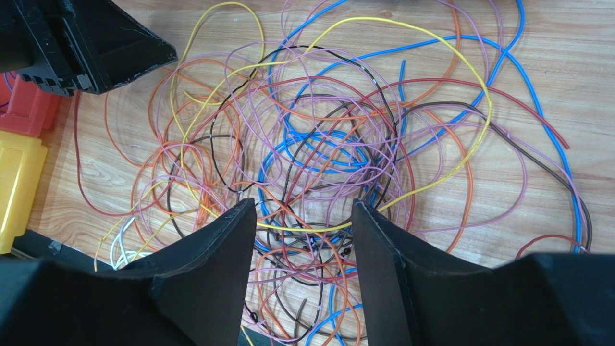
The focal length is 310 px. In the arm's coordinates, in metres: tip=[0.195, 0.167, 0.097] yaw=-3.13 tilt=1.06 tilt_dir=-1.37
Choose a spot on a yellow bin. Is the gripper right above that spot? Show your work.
Yellow bin: at (22, 150)
Where the gripper would land: (340, 210)
Error right in the image ≈ -0.310 m
Error up in the image ≈ 0.061 m
Image right, in the arm's axes = (cos(yaw), sin(yaw)) = (cos(-3.13), sin(-3.13)) = (-1.000, -0.012)
Image up, in the arm's axes = (-sin(yaw), cos(yaw)) = (0.012, -1.000)
Move = error right · image right + error up · image up = -0.310 · (-1.000, -0.012) + 0.061 · (0.012, -1.000) = (0.311, -0.057) m
Target = tip + move = (0.195, 0.167) + (0.311, -0.057) = (0.506, 0.110) m
Distance to move = √(0.311² + (-0.057)²) = 0.316 m
Lined up (within 0.02 m)? 0.316 ≥ 0.02, so no
